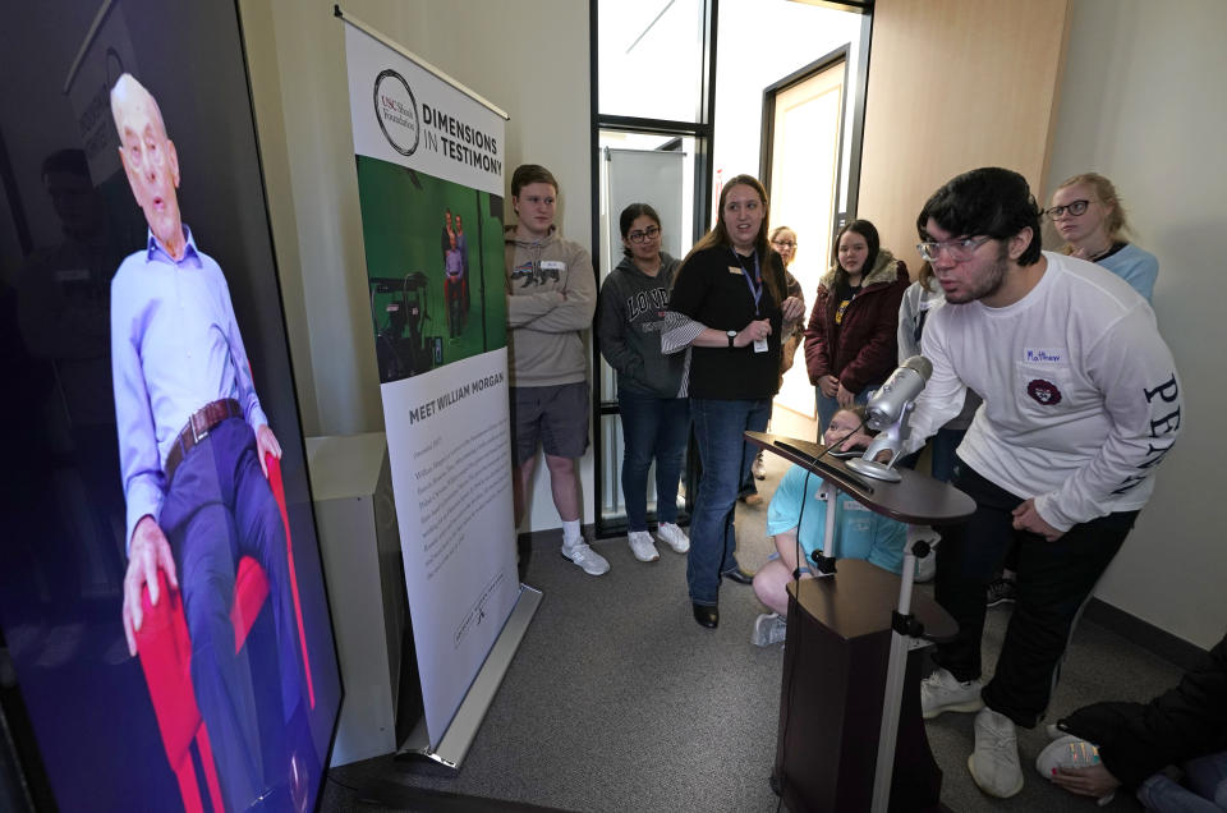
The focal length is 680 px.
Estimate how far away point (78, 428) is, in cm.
77.2
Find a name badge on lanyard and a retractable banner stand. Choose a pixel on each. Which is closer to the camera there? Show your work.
Name badge on lanyard: pixel (754, 293), depth ≈ 229.5 cm
Retractable banner stand: pixel (440, 368), depth ≈ 178.5 cm
Compare the depths: 178.5 < 229.5
Answer: retractable banner stand
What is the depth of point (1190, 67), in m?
2.067
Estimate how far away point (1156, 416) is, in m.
1.451
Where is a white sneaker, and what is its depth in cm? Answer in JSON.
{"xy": [996, 756], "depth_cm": 178.4}
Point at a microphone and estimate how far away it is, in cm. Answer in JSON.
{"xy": [892, 417], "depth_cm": 131.2}
